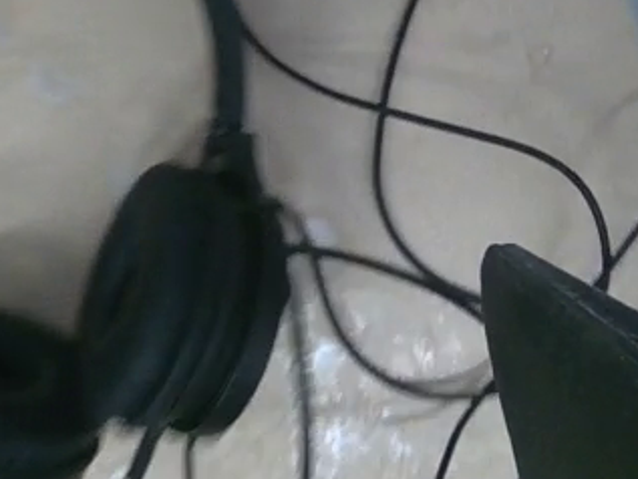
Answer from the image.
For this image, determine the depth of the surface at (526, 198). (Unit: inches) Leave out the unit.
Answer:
10.7
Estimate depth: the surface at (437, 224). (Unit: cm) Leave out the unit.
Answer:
27.1
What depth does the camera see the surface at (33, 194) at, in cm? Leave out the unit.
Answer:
25.2
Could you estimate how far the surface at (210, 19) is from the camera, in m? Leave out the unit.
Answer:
0.227
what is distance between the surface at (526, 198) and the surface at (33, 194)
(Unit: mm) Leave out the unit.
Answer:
148
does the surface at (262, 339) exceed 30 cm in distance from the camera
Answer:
no
